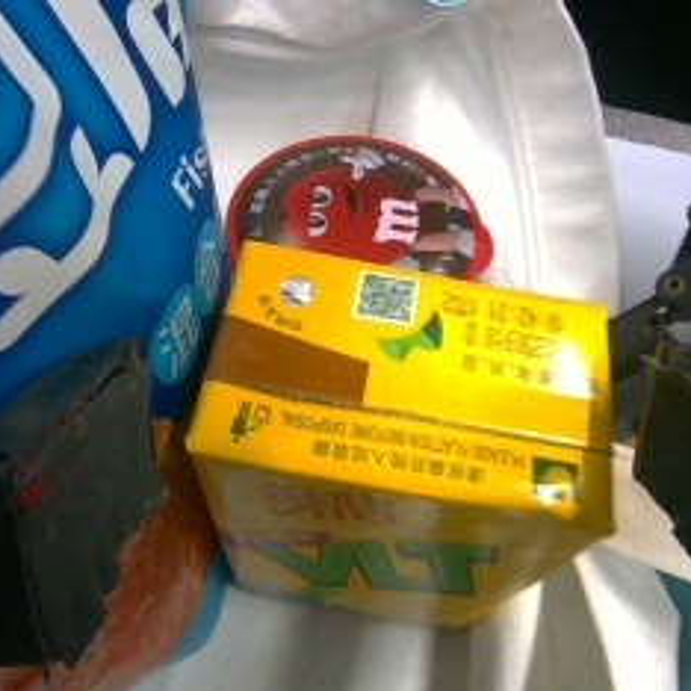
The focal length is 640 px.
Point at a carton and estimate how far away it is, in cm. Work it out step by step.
Position in the image: (400, 435)
Edge pixels: (199, 406), (608, 482)
Span in pixels = √((608 − 199)² + (482 − 406)²) = 416 px
True span ≈ 5.9 cm
Depth = focal length × true span / span in pixels = 640 × 5.9 / 416 = 9.1 cm
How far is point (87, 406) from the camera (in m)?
0.064
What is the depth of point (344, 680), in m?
0.172
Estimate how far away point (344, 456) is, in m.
0.092
